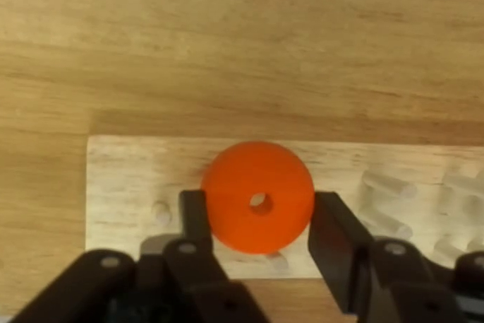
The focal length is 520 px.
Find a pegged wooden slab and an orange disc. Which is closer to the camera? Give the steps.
Pegged wooden slab: at (142, 167), depth ≈ 18.6 cm
Orange disc: at (257, 181), depth ≈ 16.2 cm
Compare the depths: 16.2 < 18.6
Closer: orange disc
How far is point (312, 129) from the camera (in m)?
0.20
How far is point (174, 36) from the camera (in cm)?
19.2
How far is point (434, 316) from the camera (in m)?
0.09
